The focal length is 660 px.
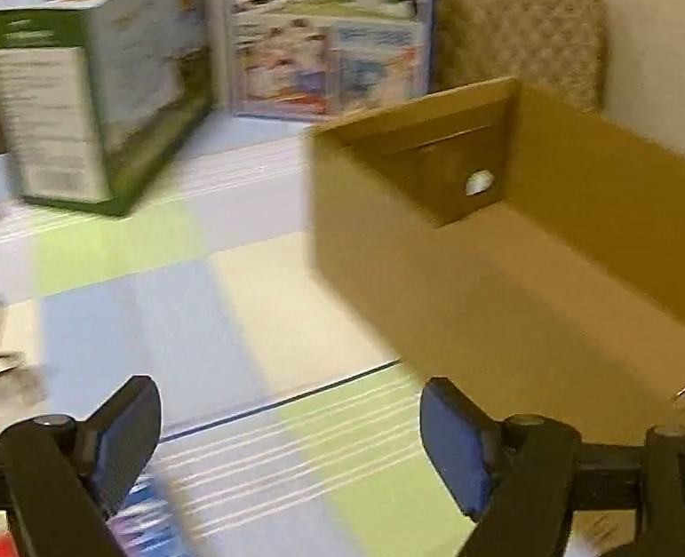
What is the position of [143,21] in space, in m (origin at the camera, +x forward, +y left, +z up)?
(0.558, 0.181, 0.235)

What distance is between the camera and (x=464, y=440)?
0.113 m

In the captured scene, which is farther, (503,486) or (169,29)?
(169,29)

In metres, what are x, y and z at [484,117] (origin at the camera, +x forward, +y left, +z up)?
(0.537, -0.120, 0.133)

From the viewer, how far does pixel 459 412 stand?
120 mm

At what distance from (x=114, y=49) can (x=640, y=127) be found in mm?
846

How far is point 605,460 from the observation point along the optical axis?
9.4cm

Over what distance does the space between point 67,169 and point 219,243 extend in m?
0.159

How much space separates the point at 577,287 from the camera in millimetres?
522

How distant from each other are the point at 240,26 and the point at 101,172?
0.250 m

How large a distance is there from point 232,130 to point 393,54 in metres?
0.202

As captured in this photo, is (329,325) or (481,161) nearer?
(329,325)

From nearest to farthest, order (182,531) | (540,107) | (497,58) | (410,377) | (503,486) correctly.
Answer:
(503,486), (182,531), (410,377), (540,107), (497,58)

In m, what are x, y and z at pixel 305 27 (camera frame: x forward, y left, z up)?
(0.680, 0.038, 0.269)

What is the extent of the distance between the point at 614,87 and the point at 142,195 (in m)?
0.807

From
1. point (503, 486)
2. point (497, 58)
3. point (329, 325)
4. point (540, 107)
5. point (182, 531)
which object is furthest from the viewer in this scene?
point (497, 58)

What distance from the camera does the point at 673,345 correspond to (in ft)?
1.527

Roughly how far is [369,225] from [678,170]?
0.233 m

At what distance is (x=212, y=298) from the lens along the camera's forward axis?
508 mm

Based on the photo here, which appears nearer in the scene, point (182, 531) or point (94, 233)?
point (182, 531)

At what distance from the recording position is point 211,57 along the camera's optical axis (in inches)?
29.14

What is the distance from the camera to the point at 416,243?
0.382 m

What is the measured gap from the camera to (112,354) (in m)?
0.455
